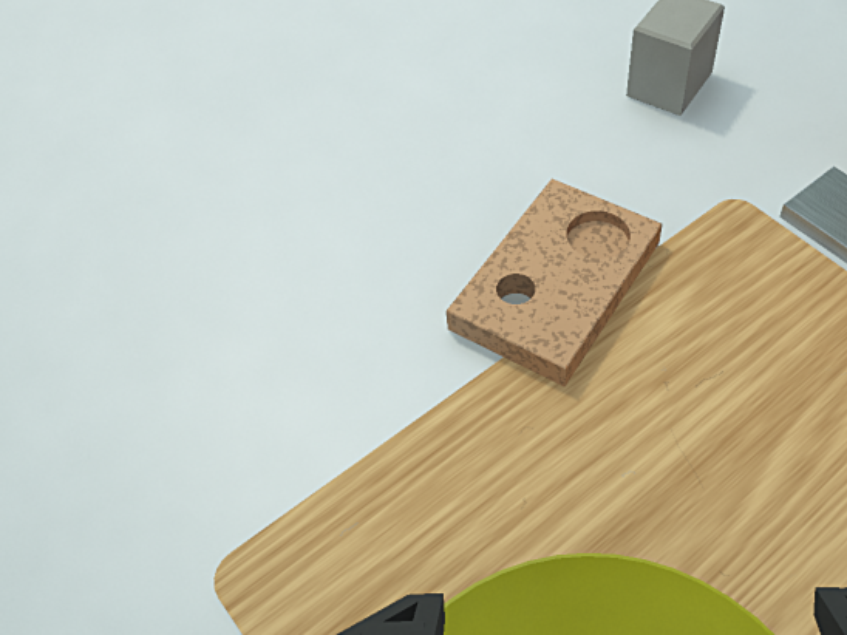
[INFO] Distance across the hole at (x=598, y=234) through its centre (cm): 2.6
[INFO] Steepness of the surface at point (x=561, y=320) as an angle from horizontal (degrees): 0
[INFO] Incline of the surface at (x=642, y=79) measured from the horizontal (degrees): 90
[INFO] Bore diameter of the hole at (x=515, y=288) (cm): 1.5
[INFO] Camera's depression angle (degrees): 53
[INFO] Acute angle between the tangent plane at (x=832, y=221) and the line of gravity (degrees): 90
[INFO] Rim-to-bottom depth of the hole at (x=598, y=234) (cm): 0.6
